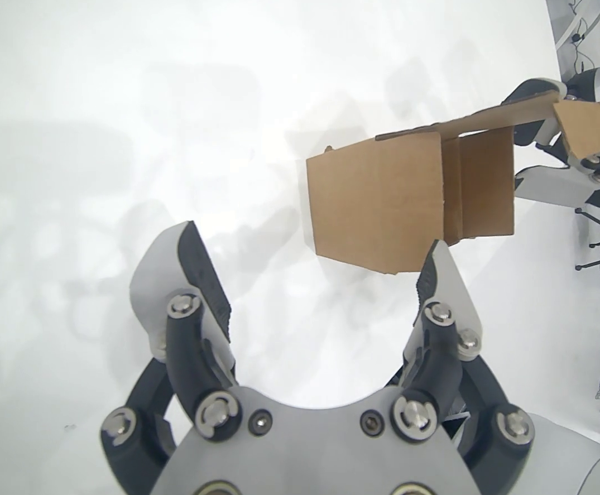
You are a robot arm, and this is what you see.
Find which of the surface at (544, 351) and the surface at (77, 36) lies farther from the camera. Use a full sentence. Checking the surface at (544, 351) against the surface at (77, 36), the farther from the camera turns out to be the surface at (544, 351).
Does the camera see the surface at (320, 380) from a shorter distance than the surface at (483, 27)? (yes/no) Yes.
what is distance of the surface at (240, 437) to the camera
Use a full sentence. The distance from the camera to the surface at (240, 437) is 5.8 cm.
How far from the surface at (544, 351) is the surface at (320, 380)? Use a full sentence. The real-world distance between the surface at (320, 380) and the surface at (544, 351) is approximately 305.7 cm.
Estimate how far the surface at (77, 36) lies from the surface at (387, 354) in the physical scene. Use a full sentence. The 3D distance between the surface at (387, 354) and the surface at (77, 36) comes to 34.0 cm.
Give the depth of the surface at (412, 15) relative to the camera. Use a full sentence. The surface at (412, 15) appears at a camera distance of 24.1 cm.
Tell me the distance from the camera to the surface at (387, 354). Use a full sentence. The scene depth at the surface at (387, 354) is 27.9 cm.
